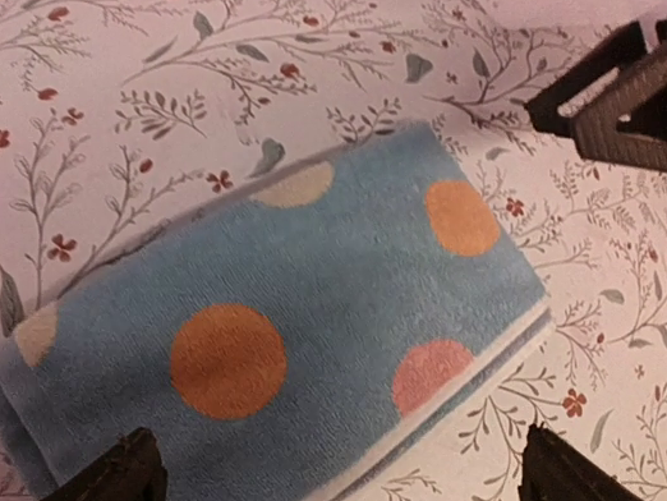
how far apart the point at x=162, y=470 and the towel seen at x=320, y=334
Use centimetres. 9.2 cm
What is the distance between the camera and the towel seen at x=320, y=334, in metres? 0.177 m
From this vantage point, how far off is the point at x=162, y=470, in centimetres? 9.6 cm
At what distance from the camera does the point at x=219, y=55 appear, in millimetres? 236 mm
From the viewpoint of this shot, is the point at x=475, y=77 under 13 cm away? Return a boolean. false
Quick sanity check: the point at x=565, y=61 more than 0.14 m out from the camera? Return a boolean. true
